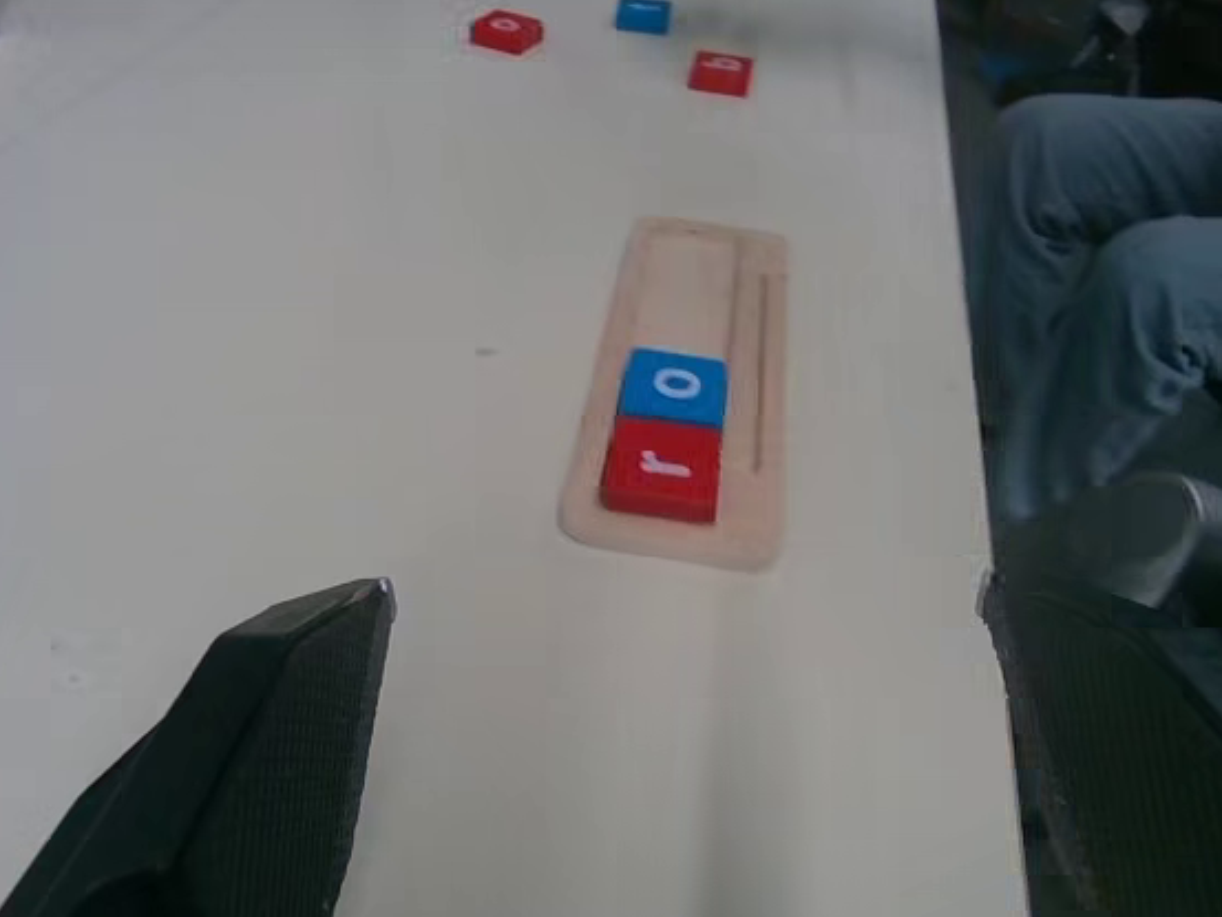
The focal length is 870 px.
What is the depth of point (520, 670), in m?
0.19
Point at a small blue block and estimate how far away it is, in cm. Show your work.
Position in the image: (672, 387)
Edge pixels: (625, 381), (725, 393)
Apparent span = √((725 − 625)² + (393 − 381)²) = 101 px
Actual span ≈ 2.9 cm
Distance from the camera = focal length × actual span ÷ apparent span = 870 × 2.9 ÷ 101 = 25.0 cm
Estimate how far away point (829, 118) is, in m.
0.39
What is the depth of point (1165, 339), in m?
0.86
